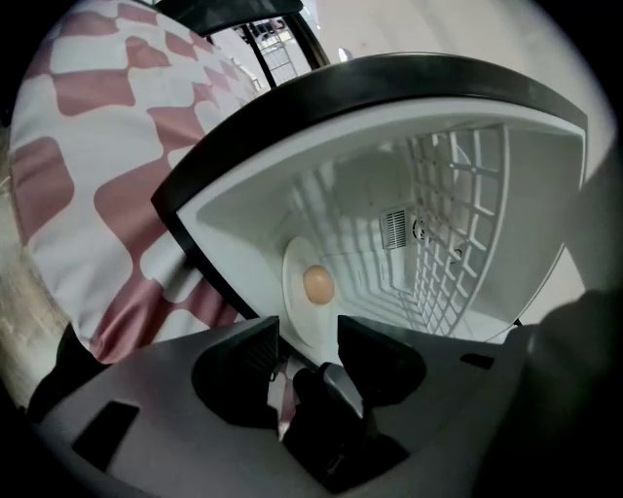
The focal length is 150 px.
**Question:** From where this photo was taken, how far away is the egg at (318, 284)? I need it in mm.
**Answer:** Approximately 189mm.

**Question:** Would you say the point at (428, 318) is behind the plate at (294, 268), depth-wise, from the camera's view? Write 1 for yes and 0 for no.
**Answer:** 1

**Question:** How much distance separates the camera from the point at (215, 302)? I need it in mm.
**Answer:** 125mm, roughly.

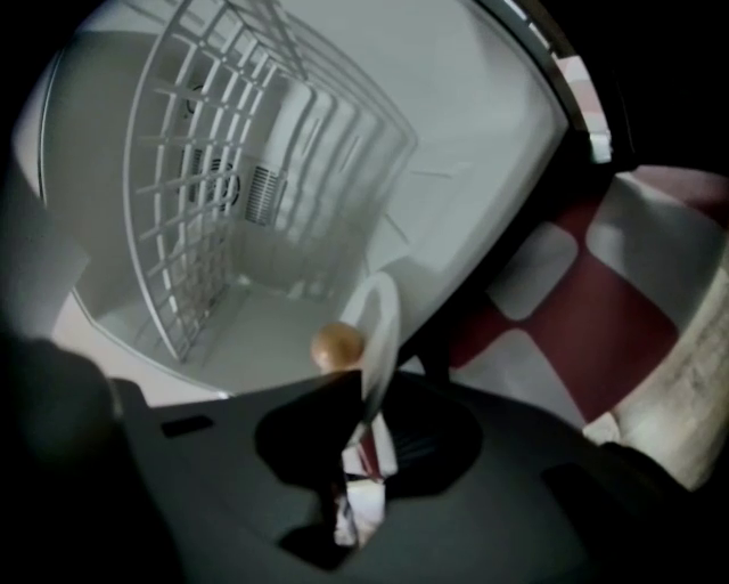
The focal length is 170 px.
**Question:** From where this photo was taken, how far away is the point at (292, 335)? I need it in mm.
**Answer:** Approximately 274mm.

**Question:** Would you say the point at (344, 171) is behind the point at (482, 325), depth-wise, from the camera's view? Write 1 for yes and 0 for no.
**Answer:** 1

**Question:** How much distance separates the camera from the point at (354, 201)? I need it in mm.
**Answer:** 245mm, roughly.

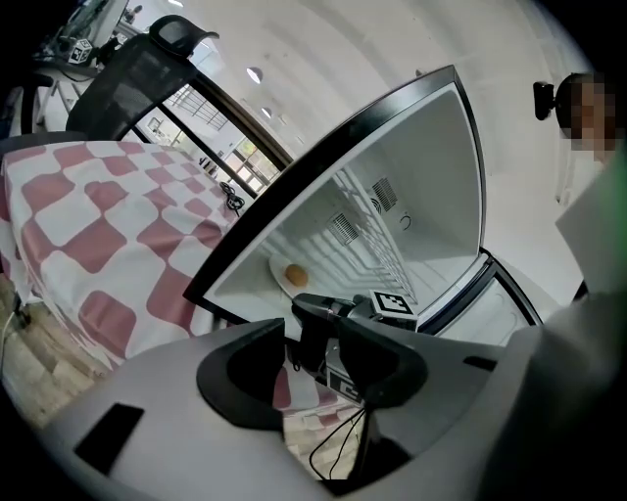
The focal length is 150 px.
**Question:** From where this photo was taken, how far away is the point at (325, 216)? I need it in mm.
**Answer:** Approximately 352mm.

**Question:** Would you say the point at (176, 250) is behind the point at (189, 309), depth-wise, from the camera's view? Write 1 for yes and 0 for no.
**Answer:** 1

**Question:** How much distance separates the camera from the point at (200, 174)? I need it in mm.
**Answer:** 424mm, roughly.

